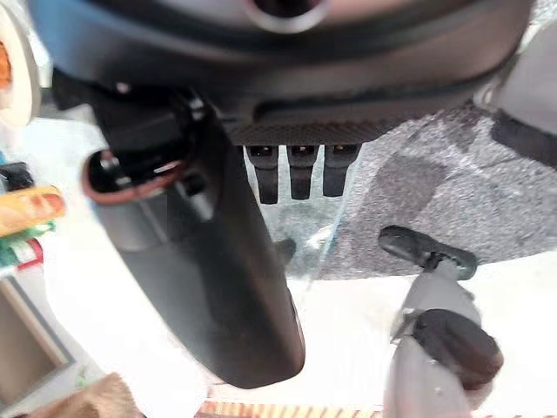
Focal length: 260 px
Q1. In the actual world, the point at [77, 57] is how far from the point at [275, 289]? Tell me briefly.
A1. Approximately 8.2 cm.

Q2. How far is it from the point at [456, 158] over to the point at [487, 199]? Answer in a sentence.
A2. That's roughly 10.2 cm.

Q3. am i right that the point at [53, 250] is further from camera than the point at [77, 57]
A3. yes

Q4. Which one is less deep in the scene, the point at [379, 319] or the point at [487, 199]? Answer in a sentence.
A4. The point at [487, 199] is closer.

